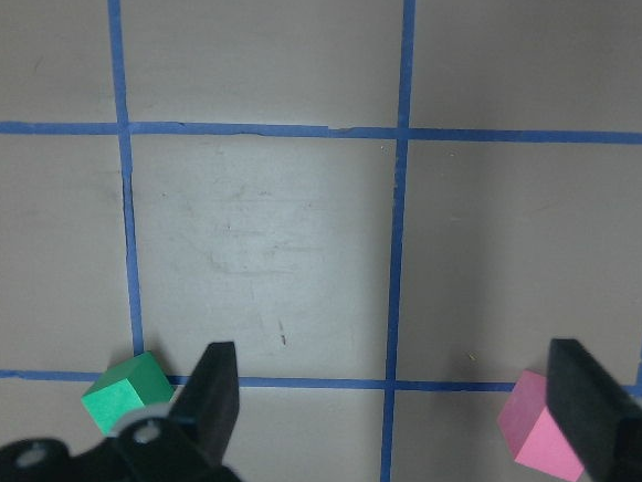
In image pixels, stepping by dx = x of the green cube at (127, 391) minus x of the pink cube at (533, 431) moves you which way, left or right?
left

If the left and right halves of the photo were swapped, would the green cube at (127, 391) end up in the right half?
yes

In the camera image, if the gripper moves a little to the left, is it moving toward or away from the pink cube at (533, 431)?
away from

